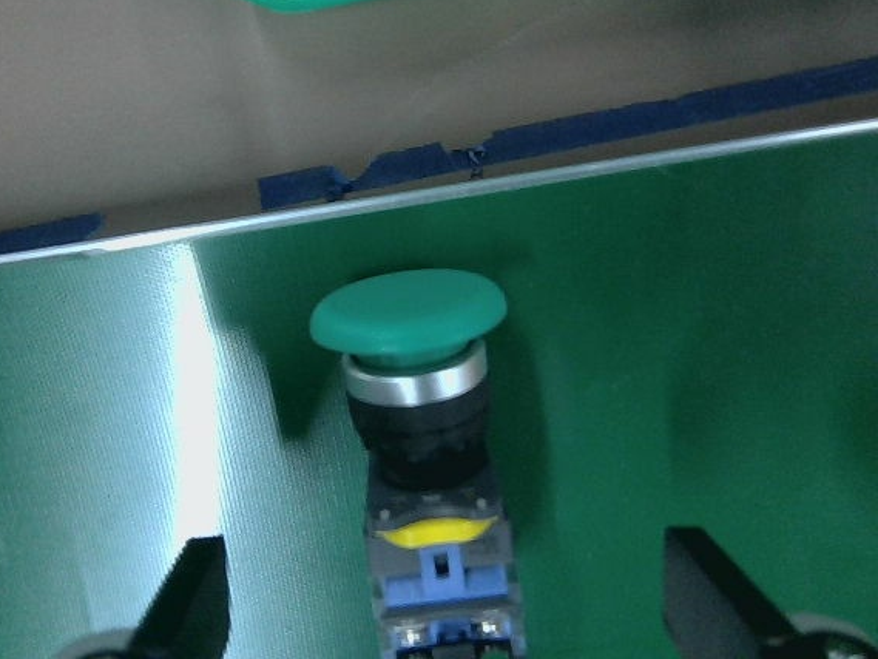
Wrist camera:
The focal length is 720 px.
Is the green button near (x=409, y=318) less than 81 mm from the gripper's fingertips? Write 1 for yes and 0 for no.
1

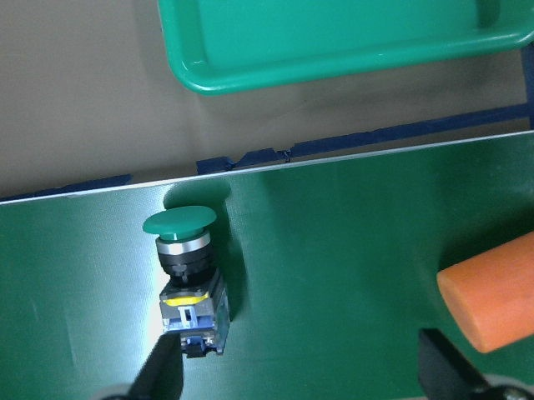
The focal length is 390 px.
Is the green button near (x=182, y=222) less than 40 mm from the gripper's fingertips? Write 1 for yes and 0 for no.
0

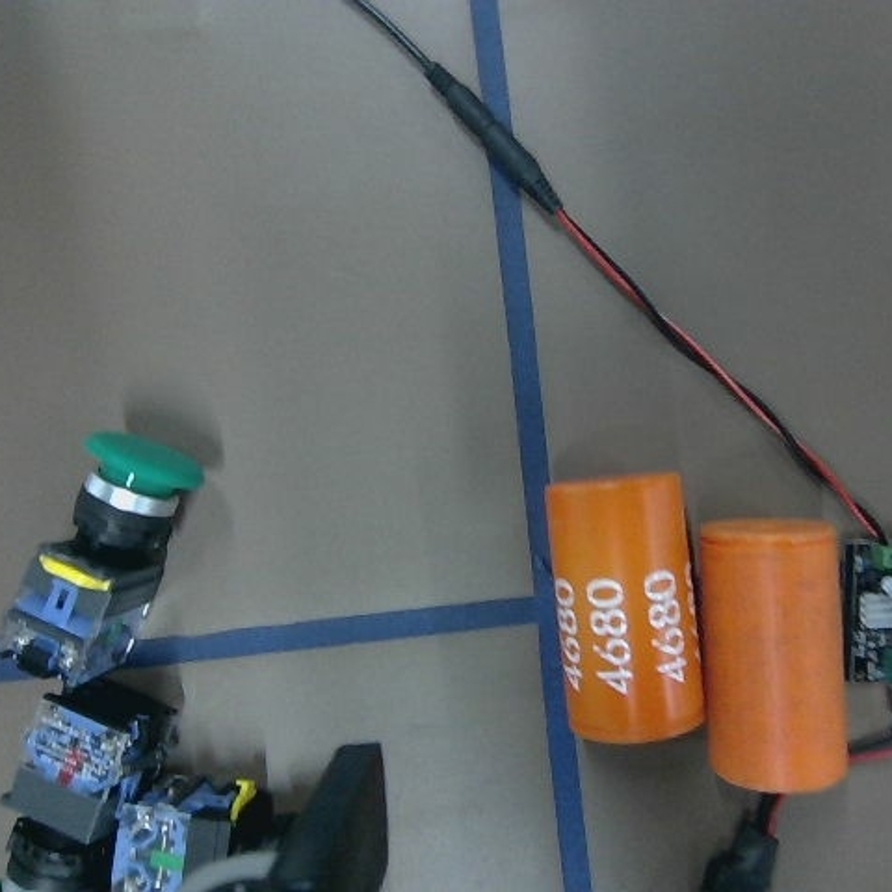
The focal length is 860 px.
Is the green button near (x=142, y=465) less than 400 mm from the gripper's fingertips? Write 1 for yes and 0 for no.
1

